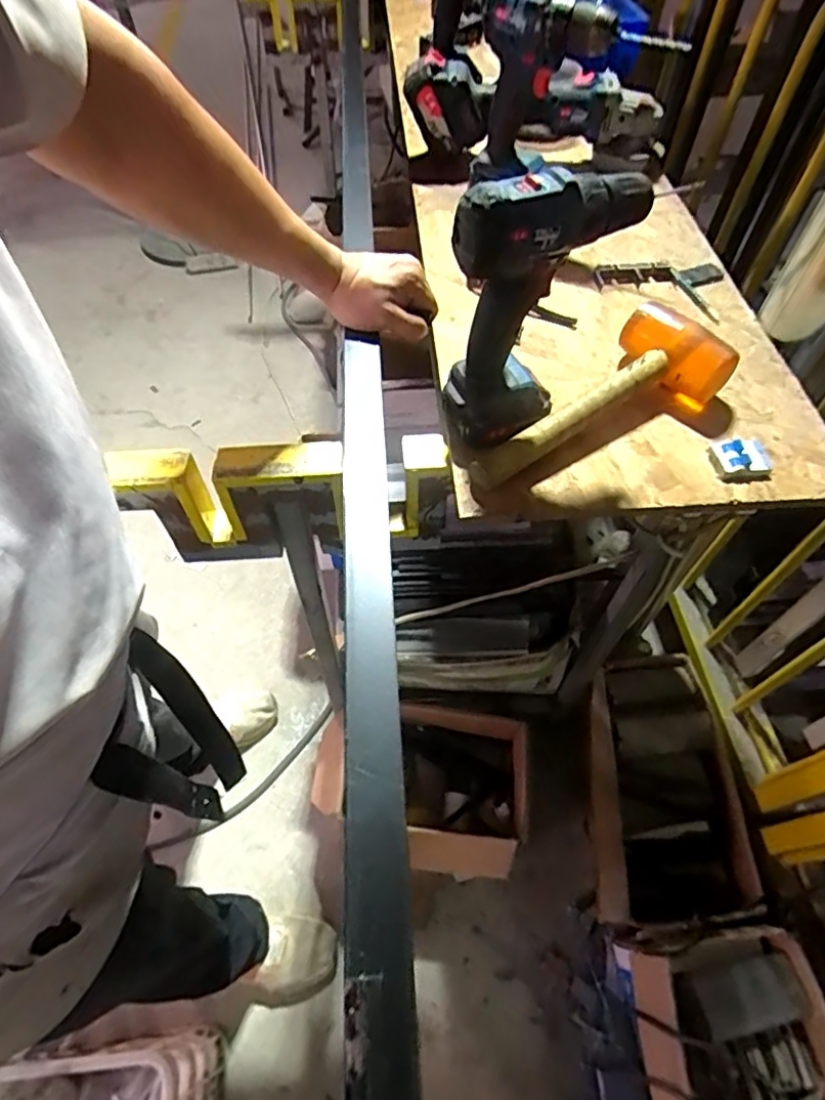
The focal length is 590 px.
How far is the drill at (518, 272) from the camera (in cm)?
49.4
